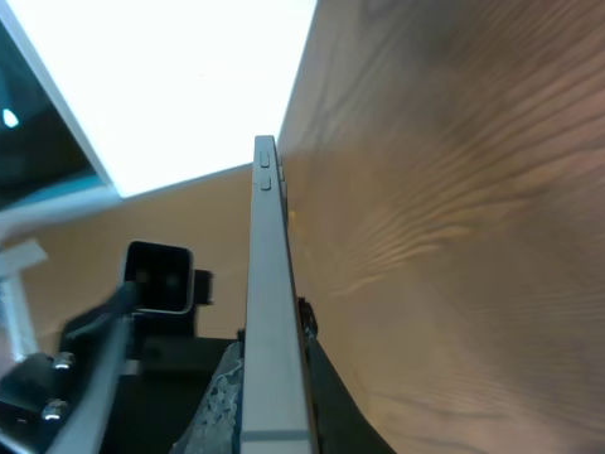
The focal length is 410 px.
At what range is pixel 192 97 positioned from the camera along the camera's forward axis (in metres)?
0.635

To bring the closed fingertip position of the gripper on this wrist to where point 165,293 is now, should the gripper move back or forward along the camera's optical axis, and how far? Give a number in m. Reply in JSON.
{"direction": "forward", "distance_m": 0.137}

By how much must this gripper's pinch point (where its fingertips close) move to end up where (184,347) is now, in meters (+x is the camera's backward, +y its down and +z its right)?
(-0.116, 0.029, -0.053)

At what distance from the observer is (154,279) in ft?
0.758

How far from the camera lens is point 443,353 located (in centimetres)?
51.1

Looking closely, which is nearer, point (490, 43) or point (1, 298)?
point (490, 43)

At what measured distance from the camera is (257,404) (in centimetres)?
6.5

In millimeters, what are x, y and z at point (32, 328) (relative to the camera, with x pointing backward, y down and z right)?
(-766, 203, -541)

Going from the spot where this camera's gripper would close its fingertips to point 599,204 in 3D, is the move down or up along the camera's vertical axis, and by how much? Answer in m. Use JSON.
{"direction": "up", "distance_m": 0.049}

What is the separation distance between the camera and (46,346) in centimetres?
75.7

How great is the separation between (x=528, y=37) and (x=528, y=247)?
0.157m

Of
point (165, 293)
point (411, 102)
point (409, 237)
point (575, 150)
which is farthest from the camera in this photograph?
point (409, 237)

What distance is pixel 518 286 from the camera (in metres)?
0.366

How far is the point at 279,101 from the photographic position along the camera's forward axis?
73.2 centimetres

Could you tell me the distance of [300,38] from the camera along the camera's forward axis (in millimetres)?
593

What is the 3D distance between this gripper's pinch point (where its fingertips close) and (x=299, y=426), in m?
0.033

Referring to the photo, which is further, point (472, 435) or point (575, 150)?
point (472, 435)

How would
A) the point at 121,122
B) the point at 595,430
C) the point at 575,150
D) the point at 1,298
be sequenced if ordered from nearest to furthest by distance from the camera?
the point at 575,150 < the point at 595,430 < the point at 121,122 < the point at 1,298

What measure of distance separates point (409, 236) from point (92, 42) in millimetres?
445

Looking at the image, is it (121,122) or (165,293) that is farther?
(121,122)

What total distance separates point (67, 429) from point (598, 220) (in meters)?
0.320

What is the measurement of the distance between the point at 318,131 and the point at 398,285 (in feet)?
0.891

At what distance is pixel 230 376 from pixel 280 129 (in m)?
0.792

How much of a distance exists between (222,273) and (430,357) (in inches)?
18.51

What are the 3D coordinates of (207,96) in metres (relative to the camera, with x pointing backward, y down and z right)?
(-0.645, -0.210, -0.154)

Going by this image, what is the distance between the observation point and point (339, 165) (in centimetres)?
62.8

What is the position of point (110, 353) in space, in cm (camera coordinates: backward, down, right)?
(-13.9, 4.5, -6.8)
